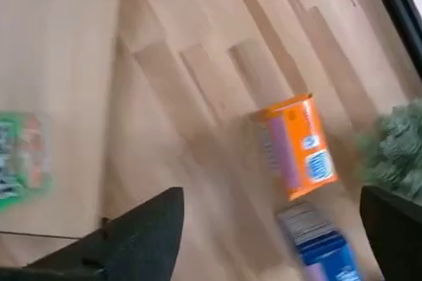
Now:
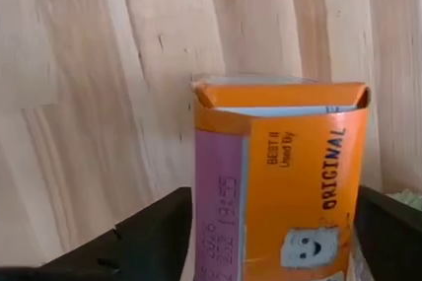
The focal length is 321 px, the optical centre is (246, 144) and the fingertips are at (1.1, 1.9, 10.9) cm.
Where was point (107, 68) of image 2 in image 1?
[201, 127]
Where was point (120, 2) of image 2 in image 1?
[200, 96]
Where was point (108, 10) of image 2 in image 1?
[195, 101]
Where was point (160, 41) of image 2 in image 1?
[223, 106]
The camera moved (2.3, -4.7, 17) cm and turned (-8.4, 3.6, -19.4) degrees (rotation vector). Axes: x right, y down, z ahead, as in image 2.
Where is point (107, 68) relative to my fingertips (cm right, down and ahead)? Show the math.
Same point in image 1: (201, 127)
Lens distortion: small
With the camera's turn undone = (201, 127) rotated by (8.4, -3.6, 19.4) degrees = (196, 62)
Disparity in x = 196 - 107 = 89 px
Pixels from centre = 196 - 246 = -50 px
Depth = (focal length * move right - pixels from centre * move ahead) / disparity = (321 * 2.3 - (-50) * 17) / 89 = (738.3 - (-850)) / 89 = 1588.3 / 89 = 17.8 cm
Right of the camera = (x - centre x) * depth / focal length = (107 - 246) * 17.8 / 321 = -7.7 cm
Down from the camera = (y - centre y) * depth / focal length = (68 - 144) * 17.8 / 321 = -4.2 cm
From the fingertips = (right, down, depth) - fingertips = (-7.7, -4.2, 17.8) - (1.1, 1.9, 10.9) = (-8.8, -6.1, 6.9) cm
Would closing now pinch that exact spot? no
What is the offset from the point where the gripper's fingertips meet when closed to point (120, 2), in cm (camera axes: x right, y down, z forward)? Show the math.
Same point in image 1: (200, 96)
Lens distortion: small
With the camera's turn undone = (200, 96) rotated by (8.4, -3.6, 19.4) degrees = (205, 30)
Disparity in x = 205 - 120 = 85 px
Pixels from centre = 205 - 246 = -41 px
Depth = (focal length * move right - pixels from centre * move ahead) / disparity = (321 * 2.3 - (-41) * 17) / 85 = (738.3 - (-697)) / 85 = 1435.3 / 85 = 16.9 cm
Right of the camera = (x - centre x) * depth / focal length = (120 - 246) * 16.9 / 321 = -6.6 cm
Down from the camera = (y - centre y) * depth / focal length = (2 - 144) * 16.9 / 321 = -7.5 cm
From the fingertips = (right, down, depth) - fingertips = (-6.6, -7.5, 16.9) - (1.1, 1.9, 10.9) = (-7.7, -9.4, 6.0) cm
Would closing now pinch that exact spot? no
